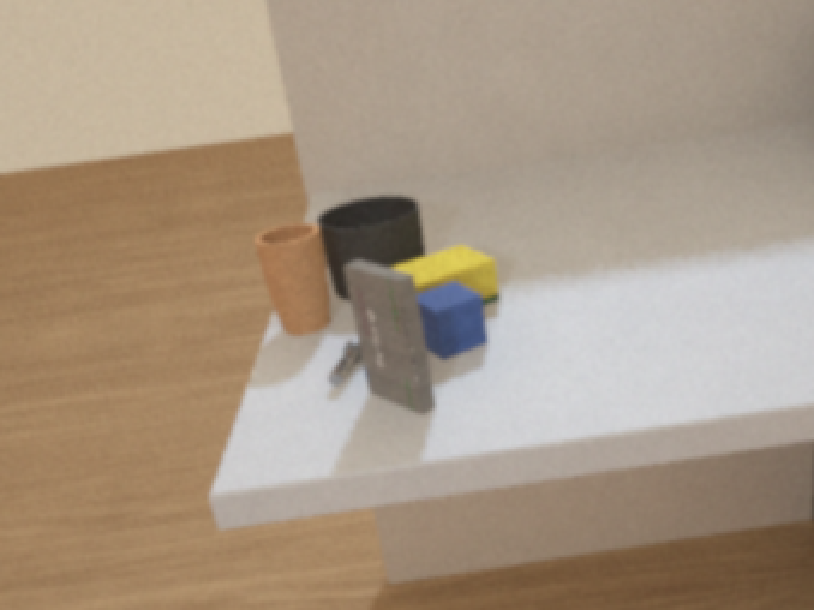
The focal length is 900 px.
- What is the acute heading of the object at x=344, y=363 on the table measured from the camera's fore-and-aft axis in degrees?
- About 19°.
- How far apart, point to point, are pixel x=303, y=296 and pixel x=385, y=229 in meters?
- About 0.101 meters.
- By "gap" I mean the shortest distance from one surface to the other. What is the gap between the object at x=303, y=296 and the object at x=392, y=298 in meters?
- About 0.130 meters.
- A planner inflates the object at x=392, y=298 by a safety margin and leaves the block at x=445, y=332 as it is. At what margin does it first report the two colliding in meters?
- About 0.055 meters.
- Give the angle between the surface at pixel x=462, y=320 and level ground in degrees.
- About 90°.
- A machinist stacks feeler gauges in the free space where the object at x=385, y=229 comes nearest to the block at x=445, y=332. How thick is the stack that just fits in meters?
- About 0.104 meters.
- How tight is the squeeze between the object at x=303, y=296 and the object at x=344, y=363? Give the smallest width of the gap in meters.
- About 0.070 meters.
